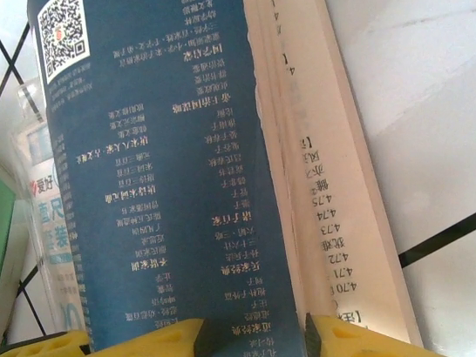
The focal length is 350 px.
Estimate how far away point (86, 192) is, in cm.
10.3
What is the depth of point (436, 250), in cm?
9.8
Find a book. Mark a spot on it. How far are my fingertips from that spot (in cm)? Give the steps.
Where the fingertips would meet: pixel (256, 336), depth ≈ 9.3 cm
Book: pixel (217, 205), depth ≈ 9.6 cm
Forward = object depth − fingertip depth = 9.6 − 9.3 = 0.3 cm
Right of the fingertips ≈ -1.1 cm
Down from the fingertips ≈ -3.5 cm
Total distance = √(forward² + right² + down²) = √(0.3² + (-1.1)² + (-3.5)²) = 3.7 cm
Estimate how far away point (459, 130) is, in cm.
9.2
